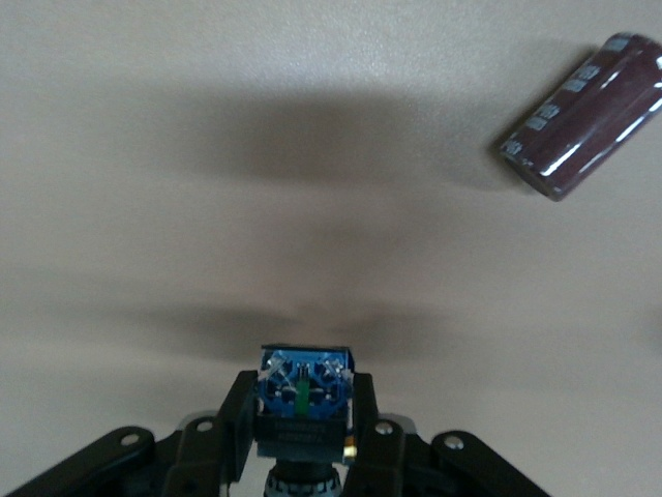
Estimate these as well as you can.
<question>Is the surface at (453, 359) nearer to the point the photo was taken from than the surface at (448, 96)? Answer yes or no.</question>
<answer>no</answer>
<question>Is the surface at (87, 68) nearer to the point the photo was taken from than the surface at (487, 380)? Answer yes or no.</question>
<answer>yes</answer>
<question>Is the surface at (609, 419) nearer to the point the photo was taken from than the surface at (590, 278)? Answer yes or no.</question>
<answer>no</answer>
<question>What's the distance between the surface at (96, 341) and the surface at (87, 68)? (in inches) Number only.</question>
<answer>5</answer>
